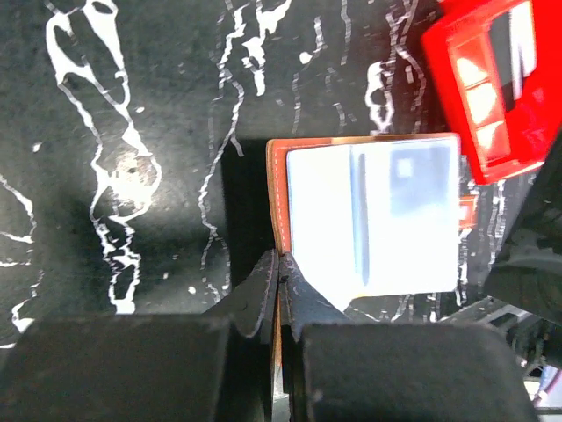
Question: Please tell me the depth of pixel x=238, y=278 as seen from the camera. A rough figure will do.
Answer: 18 cm.

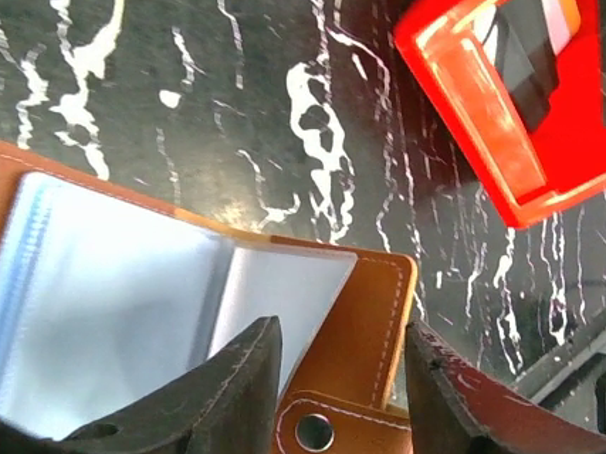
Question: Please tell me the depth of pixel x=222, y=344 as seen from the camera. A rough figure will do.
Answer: 19 cm.

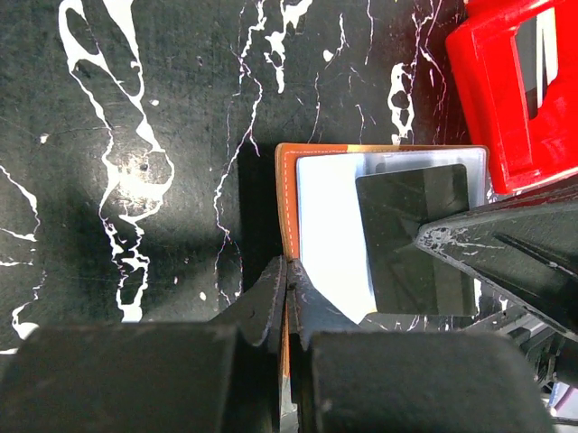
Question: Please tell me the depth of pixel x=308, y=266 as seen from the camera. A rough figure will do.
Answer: 16 cm.

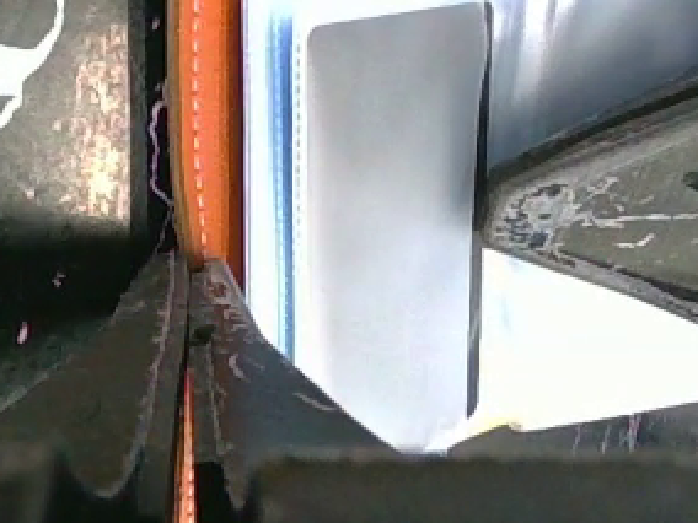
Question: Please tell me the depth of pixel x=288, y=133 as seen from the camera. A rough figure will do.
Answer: 15 cm.

